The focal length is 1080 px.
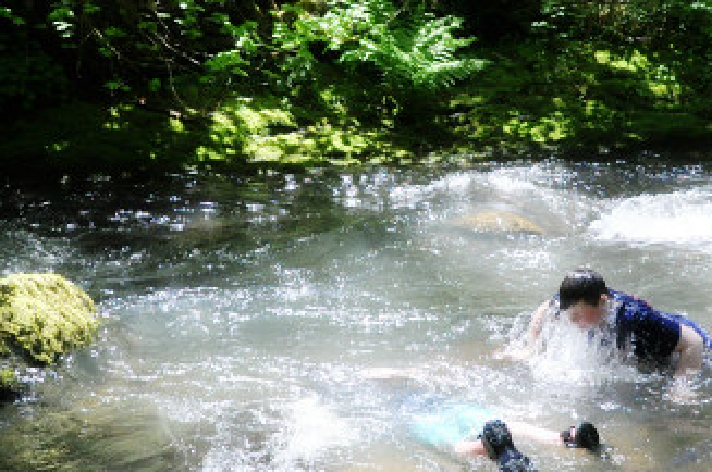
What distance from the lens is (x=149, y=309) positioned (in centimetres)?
778

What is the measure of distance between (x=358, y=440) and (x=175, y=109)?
6759mm

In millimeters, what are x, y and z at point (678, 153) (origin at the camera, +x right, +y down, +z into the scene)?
(3632, -920, 12095)

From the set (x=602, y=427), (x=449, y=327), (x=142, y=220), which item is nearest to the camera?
(x=602, y=427)

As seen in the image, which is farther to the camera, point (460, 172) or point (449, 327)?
point (460, 172)

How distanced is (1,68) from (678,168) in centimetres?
719

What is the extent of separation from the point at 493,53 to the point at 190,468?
30.9 ft

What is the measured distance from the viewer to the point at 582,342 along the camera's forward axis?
661 cm

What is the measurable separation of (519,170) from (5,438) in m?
6.86

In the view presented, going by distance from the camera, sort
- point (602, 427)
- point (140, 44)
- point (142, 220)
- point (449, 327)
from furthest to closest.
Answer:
point (140, 44), point (142, 220), point (449, 327), point (602, 427)

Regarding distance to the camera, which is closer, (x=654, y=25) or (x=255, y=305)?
(x=255, y=305)

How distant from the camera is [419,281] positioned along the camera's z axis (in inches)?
336

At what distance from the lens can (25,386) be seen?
20.9 feet

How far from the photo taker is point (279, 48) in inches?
476

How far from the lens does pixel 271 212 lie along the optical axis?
33.3 feet

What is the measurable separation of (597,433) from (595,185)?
18.5 ft

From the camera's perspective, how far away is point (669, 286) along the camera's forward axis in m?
8.52

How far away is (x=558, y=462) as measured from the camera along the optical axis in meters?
5.47

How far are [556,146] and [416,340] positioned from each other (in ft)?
17.7

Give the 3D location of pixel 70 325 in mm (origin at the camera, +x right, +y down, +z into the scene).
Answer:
(-1808, 578, 6920)

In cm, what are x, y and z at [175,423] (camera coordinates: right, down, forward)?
(-100, 104, 594)

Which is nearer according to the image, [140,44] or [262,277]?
[262,277]

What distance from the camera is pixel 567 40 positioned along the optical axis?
546 inches
